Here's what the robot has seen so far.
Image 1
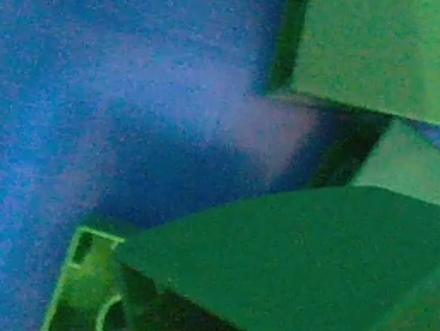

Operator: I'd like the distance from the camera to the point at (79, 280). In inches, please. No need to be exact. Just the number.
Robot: 6
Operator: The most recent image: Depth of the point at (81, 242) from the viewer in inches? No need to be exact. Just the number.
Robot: 5
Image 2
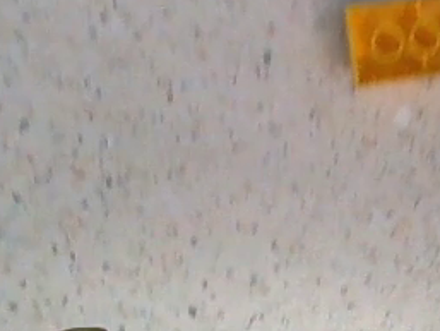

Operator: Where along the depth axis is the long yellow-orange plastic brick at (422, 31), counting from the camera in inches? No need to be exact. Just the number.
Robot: 10
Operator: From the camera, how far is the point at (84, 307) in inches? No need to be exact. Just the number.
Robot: 11
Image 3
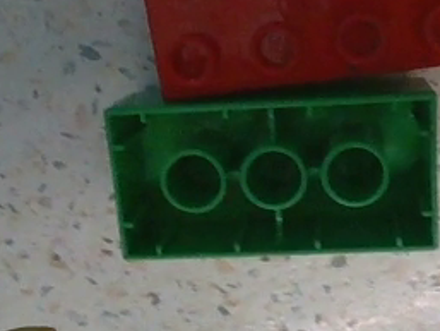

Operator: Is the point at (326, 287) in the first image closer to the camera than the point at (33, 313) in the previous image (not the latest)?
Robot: yes
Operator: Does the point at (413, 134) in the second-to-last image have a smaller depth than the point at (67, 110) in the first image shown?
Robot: no
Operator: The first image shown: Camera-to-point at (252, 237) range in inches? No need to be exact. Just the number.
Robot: 3
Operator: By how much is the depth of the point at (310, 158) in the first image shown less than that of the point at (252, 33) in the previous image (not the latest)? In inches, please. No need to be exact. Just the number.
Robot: 4
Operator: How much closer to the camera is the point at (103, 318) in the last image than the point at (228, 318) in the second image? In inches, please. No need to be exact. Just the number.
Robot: 4
